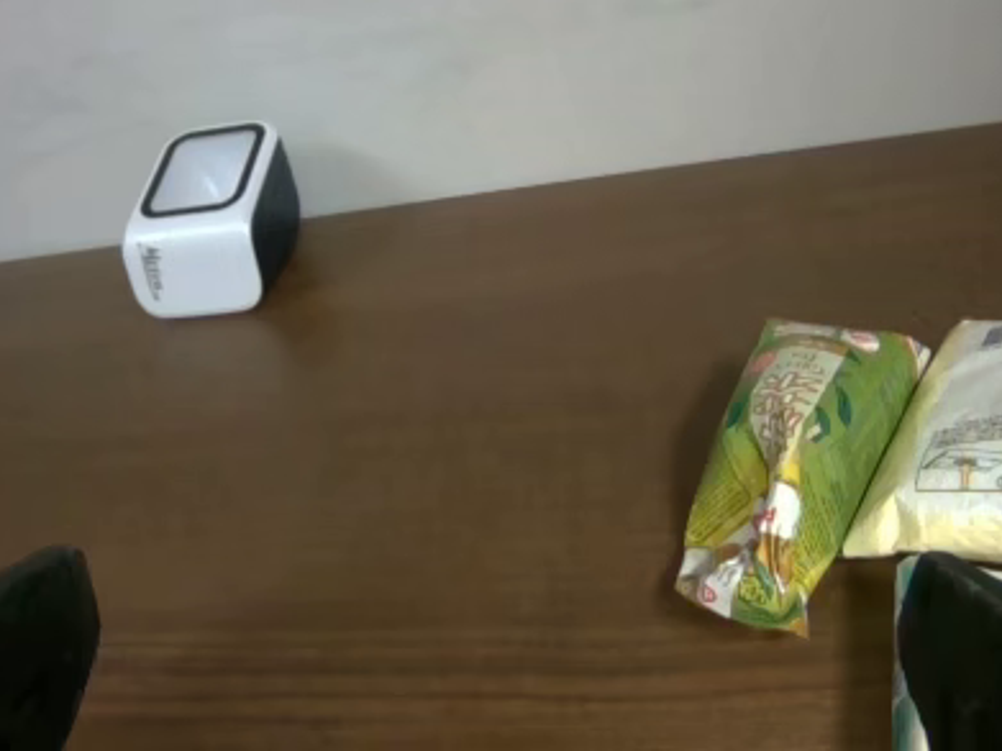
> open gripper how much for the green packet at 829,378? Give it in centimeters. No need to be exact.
roughly 5 cm
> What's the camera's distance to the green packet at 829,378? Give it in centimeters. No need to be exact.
About 30 cm.
